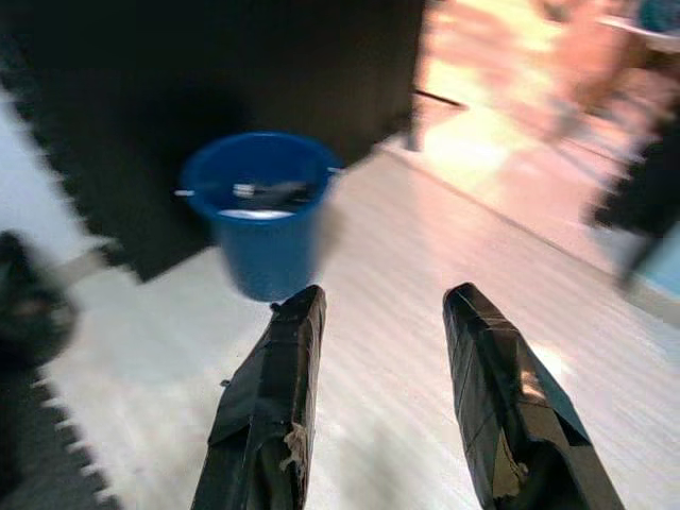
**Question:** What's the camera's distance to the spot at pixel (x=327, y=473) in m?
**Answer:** 0.712 metres.

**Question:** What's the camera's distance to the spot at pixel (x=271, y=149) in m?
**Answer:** 0.917 metres.

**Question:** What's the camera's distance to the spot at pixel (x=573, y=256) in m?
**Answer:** 1.049 metres.

